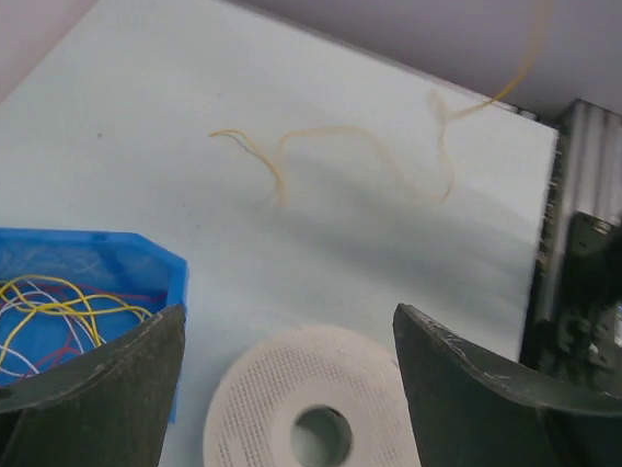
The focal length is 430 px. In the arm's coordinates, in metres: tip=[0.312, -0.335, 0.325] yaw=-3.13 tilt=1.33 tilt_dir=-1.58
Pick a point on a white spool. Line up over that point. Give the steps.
White spool: at (320, 366)
Where the gripper would land: (267, 405)
Gap right in the image ≈ 0.047 m
Gap up in the image ≈ 0.034 m
Image right, in the arm's axes = (cos(yaw), sin(yaw)) = (cos(-3.13), sin(-3.13)) = (-1.000, -0.012)
Image up, in the arm's axes = (-sin(yaw), cos(yaw)) = (0.012, -1.000)
Move = gap right × image right + gap up × image up = 0.047 × (-1.000, -0.012) + 0.034 × (0.012, -1.000) = (-0.047, -0.035) m
Goal = tip + move = (0.312, -0.335) + (-0.047, -0.035) = (0.265, -0.370) m
Length of the move = √((-0.047)² + (-0.035)²) = 0.059 m
Already lined up (within 0.02 m)? 0.059 ≥ 0.02, so no
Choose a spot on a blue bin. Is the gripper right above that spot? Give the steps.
Blue bin: at (113, 262)
Where the gripper would land: (267, 405)
Gap right in the image ≈ -0.149 m
Gap up in the image ≈ 0.127 m
Image right, in the arm's axes = (cos(yaw), sin(yaw)) = (cos(-3.13), sin(-3.13)) = (-1.000, -0.012)
Image up, in the arm's axes = (-sin(yaw), cos(yaw)) = (0.012, -1.000)
Move = gap right × image right + gap up × image up = -0.149 × (-1.000, -0.012) + 0.127 × (0.012, -1.000) = (0.151, -0.125) m
Goal = tip + move = (0.312, -0.335) + (0.151, -0.125) = (0.463, -0.460) m
Length of the move = √(0.151² + (-0.125)²) = 0.196 m
Lined up (within 0.02 m)? 0.196 ≥ 0.02, so no
